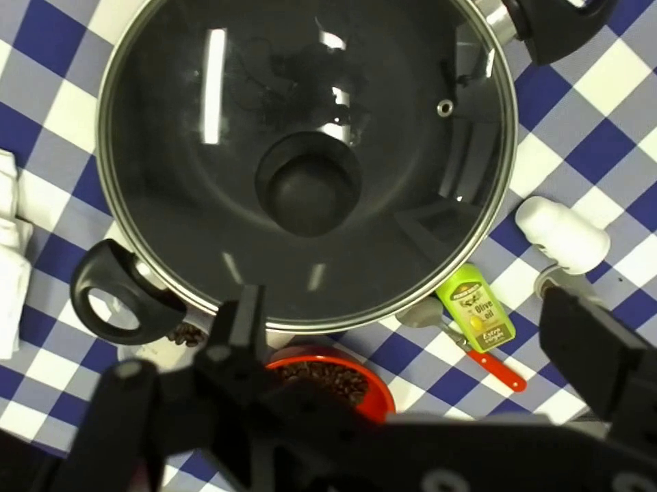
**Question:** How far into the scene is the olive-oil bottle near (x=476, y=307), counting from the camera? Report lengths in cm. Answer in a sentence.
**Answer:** Measured from the camera, the olive-oil bottle near (x=476, y=307) is 46 centimetres away.

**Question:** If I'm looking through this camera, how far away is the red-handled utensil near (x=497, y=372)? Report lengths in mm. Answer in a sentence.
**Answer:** Looking through the camera, the red-handled utensil near (x=497, y=372) is about 523 millimetres away.

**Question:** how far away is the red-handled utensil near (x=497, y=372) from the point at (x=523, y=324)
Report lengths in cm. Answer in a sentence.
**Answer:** Going straight from the point at (x=523, y=324) to the red-handled utensil near (x=497, y=372) covers 6 centimetres.

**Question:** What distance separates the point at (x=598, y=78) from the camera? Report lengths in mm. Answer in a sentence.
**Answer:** The point at (x=598, y=78) lies at roughly 397 millimetres from the camera.

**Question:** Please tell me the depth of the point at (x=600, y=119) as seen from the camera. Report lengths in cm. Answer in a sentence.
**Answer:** Relative to the camera, the point at (x=600, y=119) sits at a depth of 41 centimetres.

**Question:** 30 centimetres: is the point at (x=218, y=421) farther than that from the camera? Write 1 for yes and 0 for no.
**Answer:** 0

